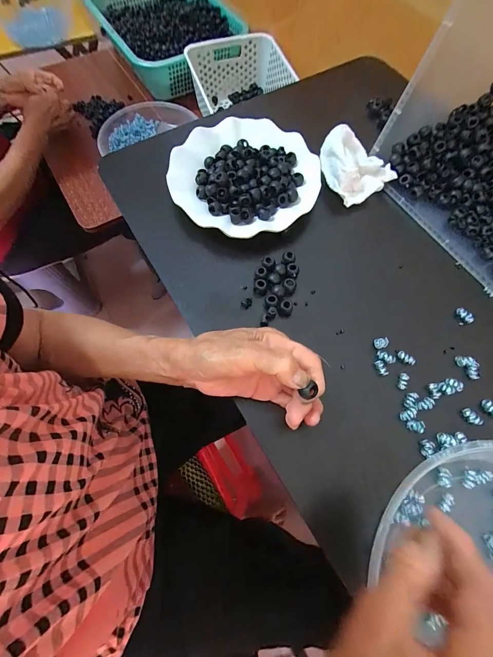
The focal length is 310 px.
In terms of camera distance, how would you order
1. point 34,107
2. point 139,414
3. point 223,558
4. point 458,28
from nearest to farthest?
point 458,28
point 139,414
point 223,558
point 34,107

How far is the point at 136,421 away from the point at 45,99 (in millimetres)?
762

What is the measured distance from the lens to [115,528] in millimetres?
293

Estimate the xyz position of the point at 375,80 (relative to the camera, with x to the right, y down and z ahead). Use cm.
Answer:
(22.9, -44.0, 54.2)

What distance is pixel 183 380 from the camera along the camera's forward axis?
27.6 cm

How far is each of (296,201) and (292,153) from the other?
0.216 ft

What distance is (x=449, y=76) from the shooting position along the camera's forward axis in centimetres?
32.2

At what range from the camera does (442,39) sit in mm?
279

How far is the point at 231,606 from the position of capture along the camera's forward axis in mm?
416

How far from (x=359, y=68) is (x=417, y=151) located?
0.258 m

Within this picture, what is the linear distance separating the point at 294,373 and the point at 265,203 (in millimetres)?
218

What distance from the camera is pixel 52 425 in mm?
237

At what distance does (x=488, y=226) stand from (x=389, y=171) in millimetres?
130

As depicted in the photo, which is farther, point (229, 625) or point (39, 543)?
point (229, 625)

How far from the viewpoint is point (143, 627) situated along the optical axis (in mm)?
392

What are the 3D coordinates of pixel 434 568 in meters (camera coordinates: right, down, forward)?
(0.096, 0.123, 0.156)

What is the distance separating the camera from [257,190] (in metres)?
0.353

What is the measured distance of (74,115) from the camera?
2.464ft

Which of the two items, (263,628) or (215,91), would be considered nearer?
(263,628)

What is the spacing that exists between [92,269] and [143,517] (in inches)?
46.83

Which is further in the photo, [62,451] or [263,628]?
[263,628]

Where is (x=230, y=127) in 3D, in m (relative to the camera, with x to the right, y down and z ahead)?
(-0.020, -0.258, 0.392)

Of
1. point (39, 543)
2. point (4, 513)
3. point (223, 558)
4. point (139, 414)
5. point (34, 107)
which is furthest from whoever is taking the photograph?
point (34, 107)
